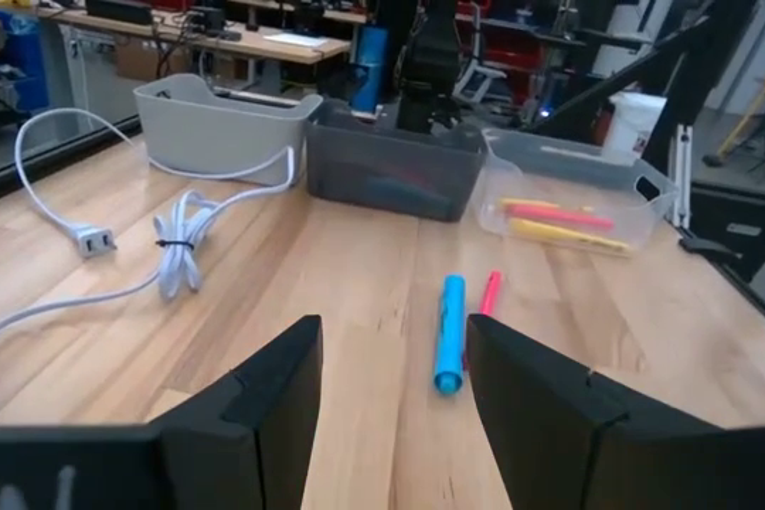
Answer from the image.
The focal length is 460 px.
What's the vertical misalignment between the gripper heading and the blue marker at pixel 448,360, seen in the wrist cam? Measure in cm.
Looks like 10.9 centimetres down.
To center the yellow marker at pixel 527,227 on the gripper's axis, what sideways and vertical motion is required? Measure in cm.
The gripper should go 17.7 centimetres right and 8.4 centimetres down.
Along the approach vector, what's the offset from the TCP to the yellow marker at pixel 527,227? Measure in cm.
Still 39.0 centimetres.
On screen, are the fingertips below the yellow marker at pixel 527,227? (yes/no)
Yes.
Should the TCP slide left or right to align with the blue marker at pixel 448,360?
I'm going with right.
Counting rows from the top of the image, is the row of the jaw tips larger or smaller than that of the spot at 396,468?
The row number is smaller for the jaw tips.
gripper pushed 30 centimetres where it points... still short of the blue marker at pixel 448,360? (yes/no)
No
